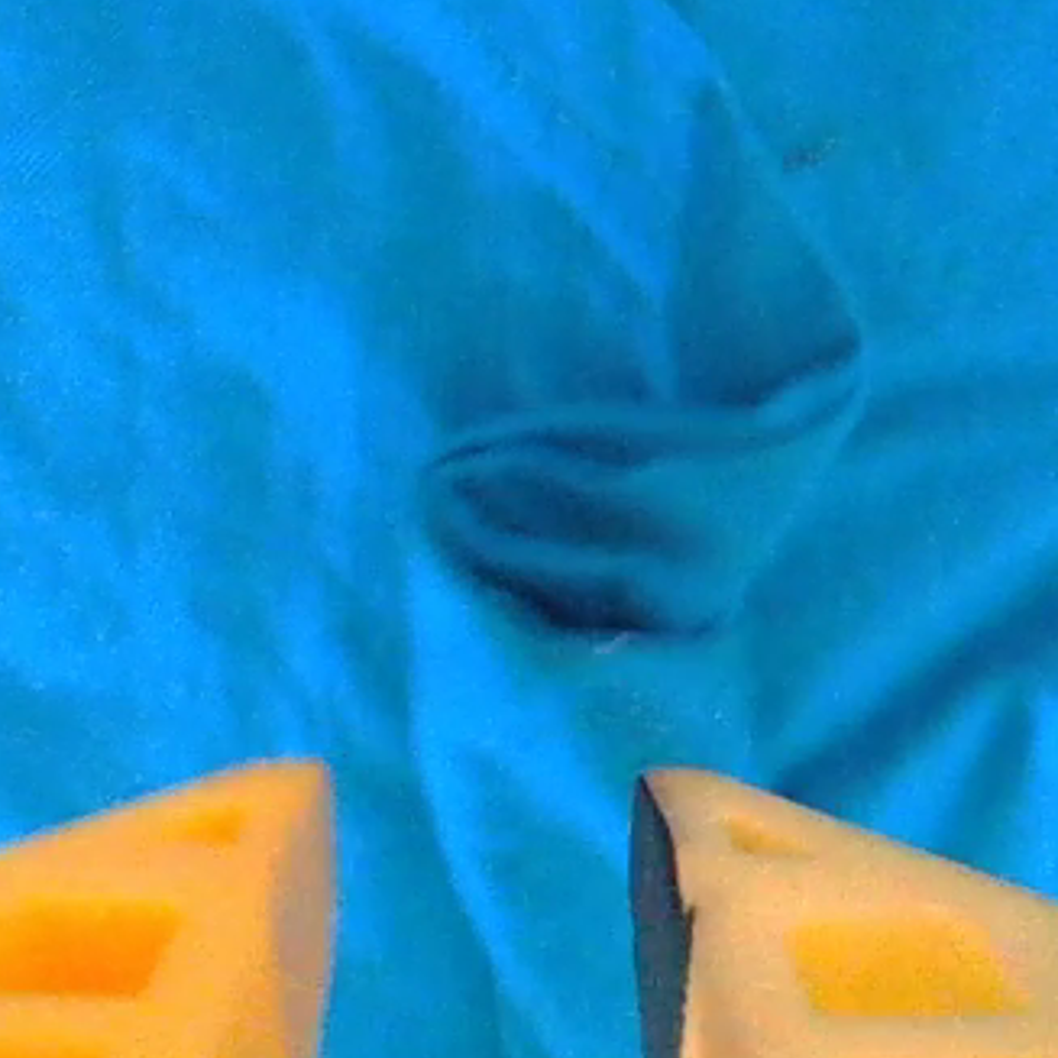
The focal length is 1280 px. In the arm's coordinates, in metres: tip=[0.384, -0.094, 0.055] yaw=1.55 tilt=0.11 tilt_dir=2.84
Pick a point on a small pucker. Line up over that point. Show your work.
Small pucker: pixel (635, 503)
Where the gripper would land: (464, 600)
Error right in the picture ≈ 0.017 m
Error up in the picture ≈ 0.010 m
Picture right, in the arm's axes = (cos(yaw), sin(yaw)) = (cos(1.55), sin(1.55)) = (0.021, 1.000)
Picture up, in the arm's axes = (-sin(yaw), cos(yaw)) = (-1.000, 0.021)
Move = error right × picture right + error up × picture up = 0.017 × (0.021, 1.000) + 0.010 × (-1.000, 0.021) = (-0.010, 0.017) m
New position = tip + move = (0.384, -0.094) + (-0.010, 0.017) = (0.374, -0.077) m
Length of the move = √((-0.010)² + 0.017²) = 0.01972 m
Lined up to begin with (within 0.02 m)? 0.01972 < 0.02, so yes
